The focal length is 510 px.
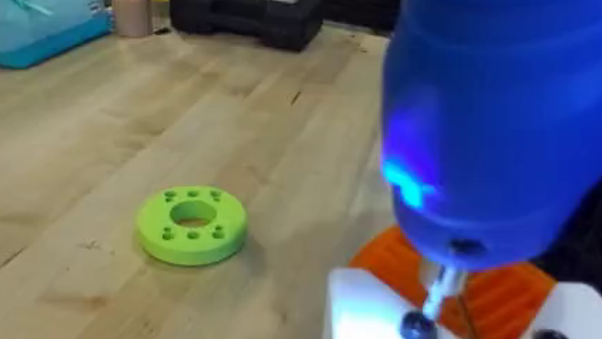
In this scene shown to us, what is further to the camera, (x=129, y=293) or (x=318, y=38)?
(x=318, y=38)

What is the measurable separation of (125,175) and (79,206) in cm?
6.0

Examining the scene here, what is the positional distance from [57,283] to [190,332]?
109mm

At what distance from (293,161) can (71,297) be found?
266 millimetres

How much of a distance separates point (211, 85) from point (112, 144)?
198 mm

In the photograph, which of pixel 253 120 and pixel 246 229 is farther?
pixel 253 120

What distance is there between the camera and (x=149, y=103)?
25.09 inches

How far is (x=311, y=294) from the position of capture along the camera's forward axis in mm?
386

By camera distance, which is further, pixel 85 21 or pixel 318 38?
pixel 318 38

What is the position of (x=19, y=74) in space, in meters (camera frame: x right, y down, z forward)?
(-0.365, -0.123, 0.679)

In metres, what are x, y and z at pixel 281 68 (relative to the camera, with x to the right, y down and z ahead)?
(-0.029, -0.151, 0.785)

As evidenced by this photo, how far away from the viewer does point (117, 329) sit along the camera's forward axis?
34.0 centimetres

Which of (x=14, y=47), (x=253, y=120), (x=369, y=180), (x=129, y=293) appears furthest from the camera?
(x=14, y=47)

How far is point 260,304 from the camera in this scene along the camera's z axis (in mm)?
372

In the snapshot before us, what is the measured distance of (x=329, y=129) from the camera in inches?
24.74

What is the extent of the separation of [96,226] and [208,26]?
52.6 cm

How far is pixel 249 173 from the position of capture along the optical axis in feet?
1.72

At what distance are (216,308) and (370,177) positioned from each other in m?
0.24

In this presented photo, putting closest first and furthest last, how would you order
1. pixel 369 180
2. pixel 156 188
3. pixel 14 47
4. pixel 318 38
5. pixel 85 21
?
pixel 156 188 < pixel 369 180 < pixel 14 47 < pixel 85 21 < pixel 318 38

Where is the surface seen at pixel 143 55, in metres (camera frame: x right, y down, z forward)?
(-0.232, -0.167, 0.774)

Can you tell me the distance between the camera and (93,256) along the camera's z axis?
40.0 centimetres

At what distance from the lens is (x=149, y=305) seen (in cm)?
36.1

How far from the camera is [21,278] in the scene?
1.221 ft
